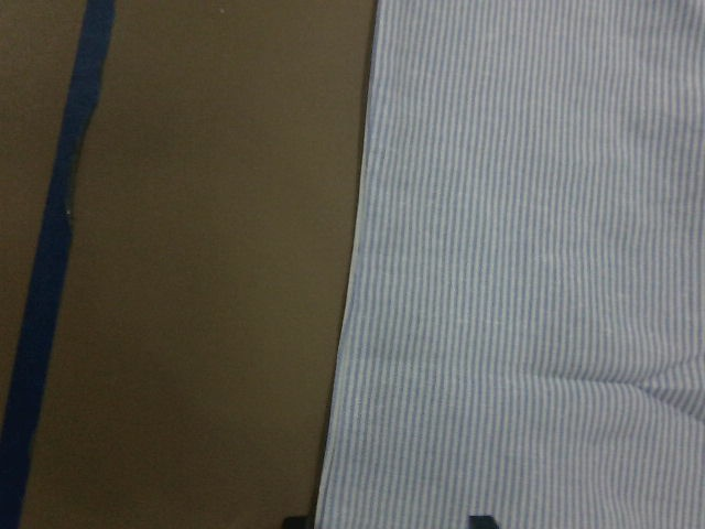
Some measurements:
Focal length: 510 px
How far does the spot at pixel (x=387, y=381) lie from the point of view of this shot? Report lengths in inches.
Approx. 6.5 in.

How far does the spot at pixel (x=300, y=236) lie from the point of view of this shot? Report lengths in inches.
Approx. 6.7 in.

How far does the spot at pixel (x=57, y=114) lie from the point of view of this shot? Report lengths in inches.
Approx. 6.6 in.

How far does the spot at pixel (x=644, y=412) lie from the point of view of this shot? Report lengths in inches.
Approx. 6.6 in.

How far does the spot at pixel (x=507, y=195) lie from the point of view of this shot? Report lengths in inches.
Approx. 7.0 in.

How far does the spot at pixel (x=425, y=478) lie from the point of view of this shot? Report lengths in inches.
Approx. 6.3 in.

